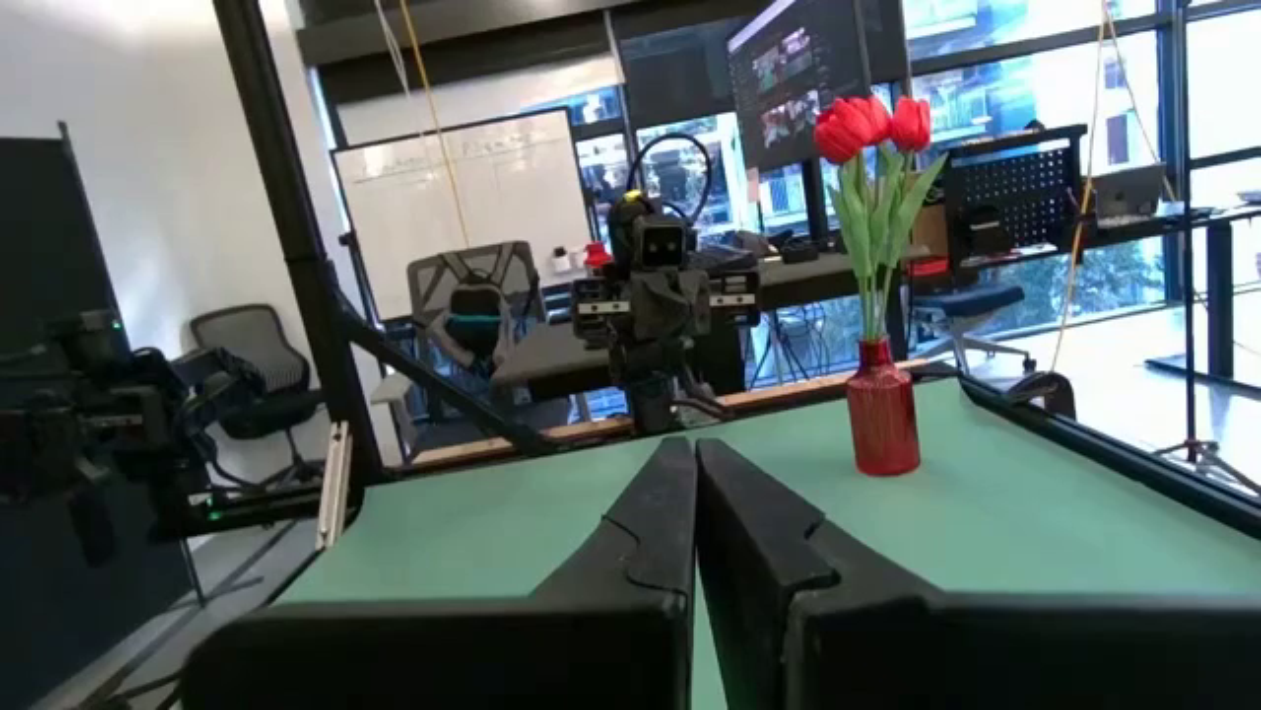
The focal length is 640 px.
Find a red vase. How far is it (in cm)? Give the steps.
Location: (881, 413)
Endpoints: (873, 342), (890, 474)
Size in pixels = sqrt((890 - 873)**2 + (474 - 342)**2) = 133 px
True size ~ 12.3 cm
Depth = focal length * true size / size in pixels = 640 * 12.3 / 133 = 59.2 cm
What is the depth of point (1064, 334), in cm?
370.6
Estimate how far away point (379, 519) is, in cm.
70.9
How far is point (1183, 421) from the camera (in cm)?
252.4
